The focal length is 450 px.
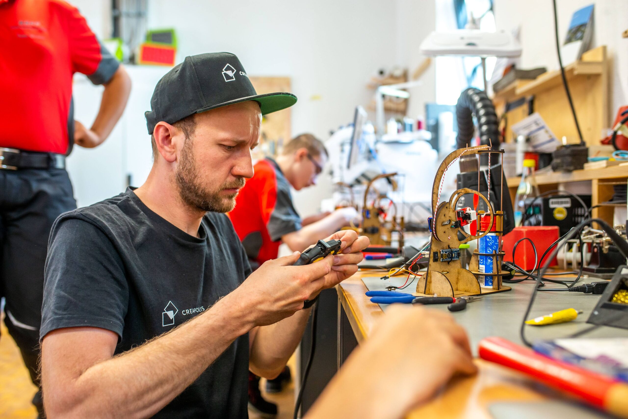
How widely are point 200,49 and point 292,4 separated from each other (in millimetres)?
1215

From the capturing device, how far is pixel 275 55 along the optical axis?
17.2 feet

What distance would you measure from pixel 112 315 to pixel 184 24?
5.13 m

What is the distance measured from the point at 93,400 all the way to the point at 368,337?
410 mm

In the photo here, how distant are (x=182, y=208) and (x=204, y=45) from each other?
470 centimetres

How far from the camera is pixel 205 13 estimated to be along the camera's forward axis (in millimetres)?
5195

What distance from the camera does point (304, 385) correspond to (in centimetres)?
139

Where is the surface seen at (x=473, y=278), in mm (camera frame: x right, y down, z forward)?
(301, 130, 841)

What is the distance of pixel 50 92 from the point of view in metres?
1.42

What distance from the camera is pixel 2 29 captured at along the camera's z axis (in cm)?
135

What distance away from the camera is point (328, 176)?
513 centimetres

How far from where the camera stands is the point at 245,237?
2207 mm

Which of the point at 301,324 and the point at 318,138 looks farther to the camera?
the point at 318,138

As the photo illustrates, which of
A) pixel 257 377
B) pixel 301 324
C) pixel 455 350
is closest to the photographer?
pixel 455 350

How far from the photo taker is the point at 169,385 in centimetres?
70

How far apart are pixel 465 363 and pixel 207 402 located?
681 millimetres

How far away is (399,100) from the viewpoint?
508 cm

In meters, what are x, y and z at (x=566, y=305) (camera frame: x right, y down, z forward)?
(0.41, 0.15, 0.72)

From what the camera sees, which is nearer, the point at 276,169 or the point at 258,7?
the point at 276,169

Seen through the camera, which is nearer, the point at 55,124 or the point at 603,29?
the point at 55,124

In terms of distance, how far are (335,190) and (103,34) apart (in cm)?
346

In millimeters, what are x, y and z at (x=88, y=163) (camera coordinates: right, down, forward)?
(-2229, -451, 4402)

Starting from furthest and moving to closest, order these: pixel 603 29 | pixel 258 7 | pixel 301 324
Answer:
pixel 258 7 → pixel 603 29 → pixel 301 324
